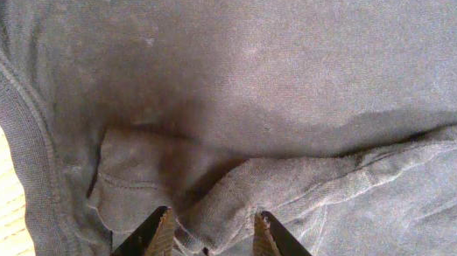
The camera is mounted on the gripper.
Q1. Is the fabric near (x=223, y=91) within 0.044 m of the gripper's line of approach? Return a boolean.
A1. True

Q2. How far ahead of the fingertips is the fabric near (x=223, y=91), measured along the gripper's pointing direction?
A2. Roughly 6.3 cm.

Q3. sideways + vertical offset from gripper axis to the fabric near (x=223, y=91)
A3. 0.5 cm to the right and 2.3 cm up.

